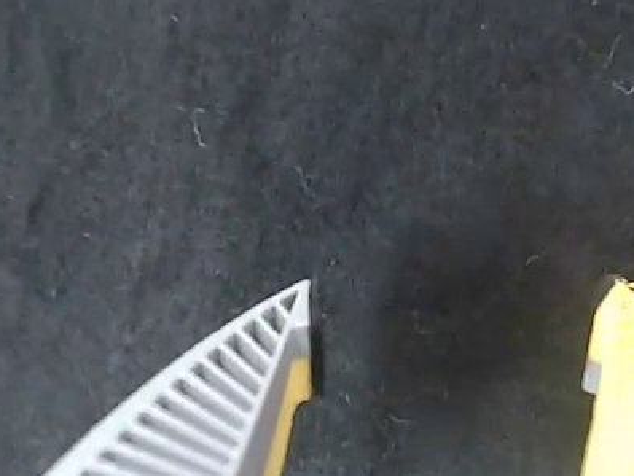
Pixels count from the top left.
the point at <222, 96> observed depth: 14.6 cm
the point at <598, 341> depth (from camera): 11.3 cm
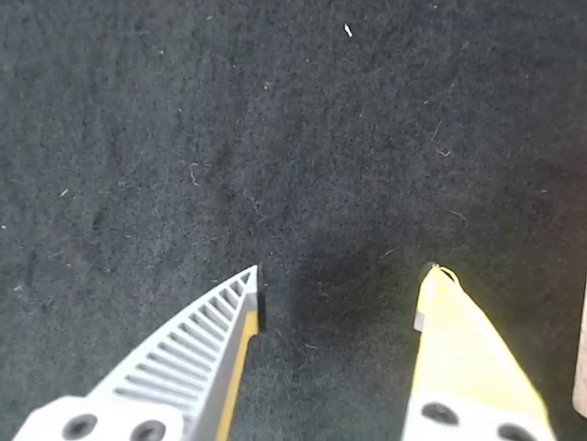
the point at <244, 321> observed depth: 10.6 cm
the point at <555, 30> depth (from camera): 13.1 cm
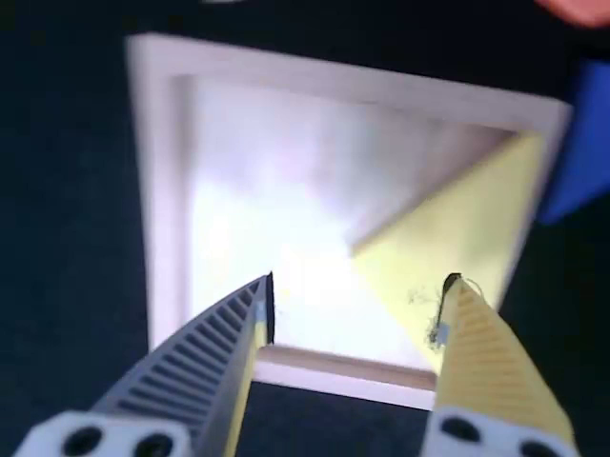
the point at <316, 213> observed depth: 14.3 cm
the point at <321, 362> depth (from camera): 16.9 cm
